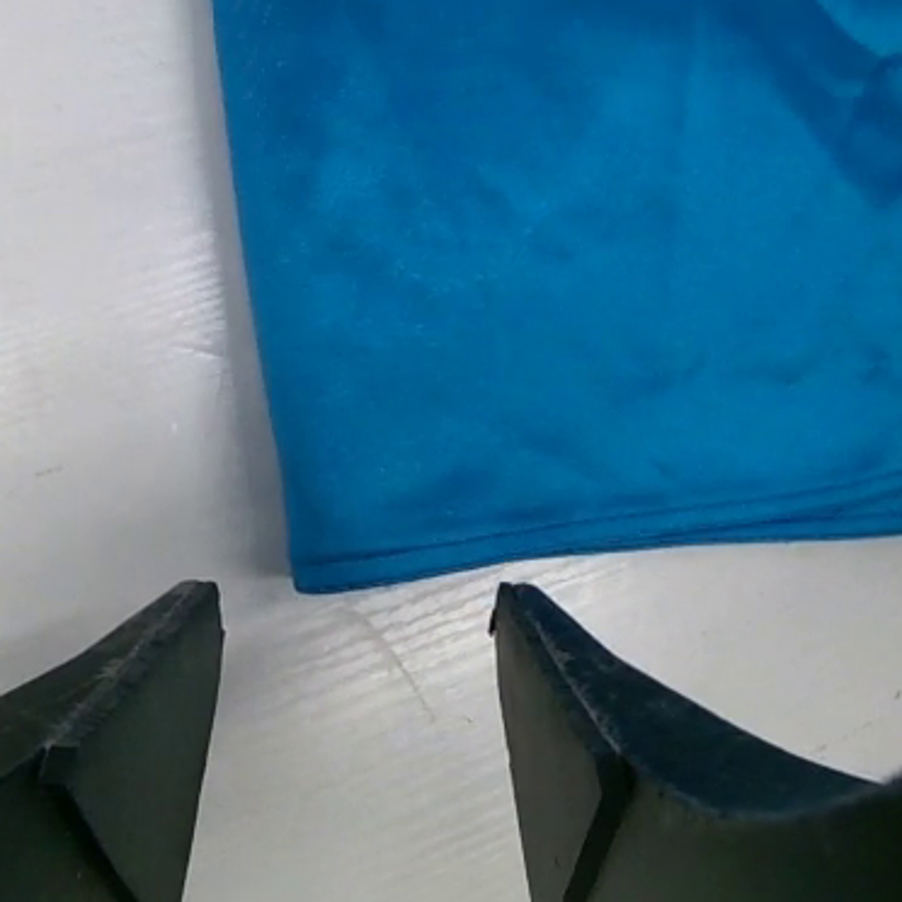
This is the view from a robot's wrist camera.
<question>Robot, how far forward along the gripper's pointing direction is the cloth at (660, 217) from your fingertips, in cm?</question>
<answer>About 12.2 cm.</answer>
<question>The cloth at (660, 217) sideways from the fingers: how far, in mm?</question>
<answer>73 mm right.</answer>
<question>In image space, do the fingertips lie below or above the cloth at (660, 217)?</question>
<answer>Below.</answer>
